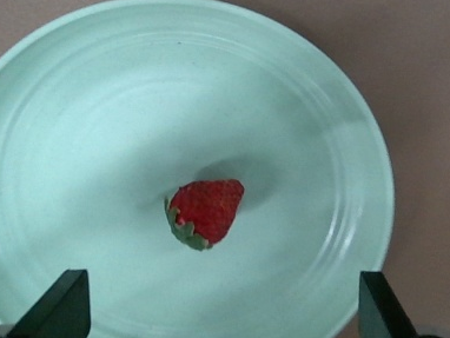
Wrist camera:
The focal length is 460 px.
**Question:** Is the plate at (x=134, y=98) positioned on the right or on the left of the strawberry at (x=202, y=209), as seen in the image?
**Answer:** Left

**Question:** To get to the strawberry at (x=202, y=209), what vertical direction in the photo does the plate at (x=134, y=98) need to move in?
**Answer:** Down

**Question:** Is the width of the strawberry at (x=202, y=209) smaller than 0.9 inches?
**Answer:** No

